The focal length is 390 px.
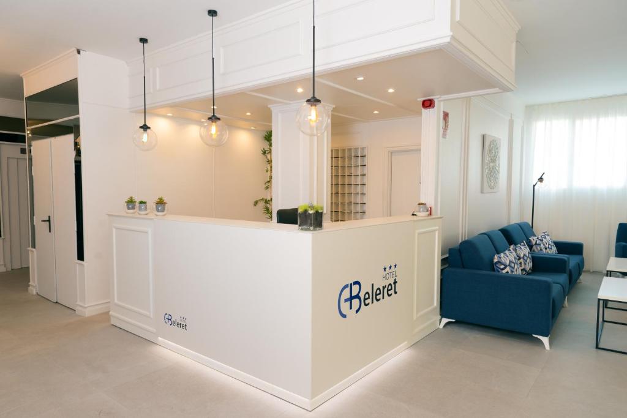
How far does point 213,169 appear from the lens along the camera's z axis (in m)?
6.08

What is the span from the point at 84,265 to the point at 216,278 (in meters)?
2.38

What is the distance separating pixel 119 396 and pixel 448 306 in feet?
10.2

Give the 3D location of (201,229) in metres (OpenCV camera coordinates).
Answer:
(-0.91, 0.17, 3.19)

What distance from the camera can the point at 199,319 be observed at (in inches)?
127

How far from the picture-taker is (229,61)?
3.79 metres

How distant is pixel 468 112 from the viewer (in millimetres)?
5094

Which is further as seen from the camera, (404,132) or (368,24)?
(404,132)

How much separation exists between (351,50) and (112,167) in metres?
3.32

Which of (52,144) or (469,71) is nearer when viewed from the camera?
(469,71)

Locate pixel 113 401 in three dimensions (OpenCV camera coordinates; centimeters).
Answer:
(-136, 131, 268)

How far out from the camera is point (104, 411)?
8.41ft

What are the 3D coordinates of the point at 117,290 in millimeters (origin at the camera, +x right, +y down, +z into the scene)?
(-2033, 846, 4090)

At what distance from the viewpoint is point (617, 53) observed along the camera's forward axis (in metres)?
4.60

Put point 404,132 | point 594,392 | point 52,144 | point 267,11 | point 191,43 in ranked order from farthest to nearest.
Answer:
1. point 404,132
2. point 52,144
3. point 191,43
4. point 267,11
5. point 594,392

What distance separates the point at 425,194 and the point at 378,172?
6.90 ft

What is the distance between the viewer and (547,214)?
288 inches

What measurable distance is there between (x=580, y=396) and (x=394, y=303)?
142 centimetres

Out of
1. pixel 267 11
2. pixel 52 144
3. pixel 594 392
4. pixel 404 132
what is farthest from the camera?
pixel 404 132

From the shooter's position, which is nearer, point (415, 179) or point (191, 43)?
point (191, 43)

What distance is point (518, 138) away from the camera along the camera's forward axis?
725 cm

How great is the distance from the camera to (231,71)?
12.5 feet

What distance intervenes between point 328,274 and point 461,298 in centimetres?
206
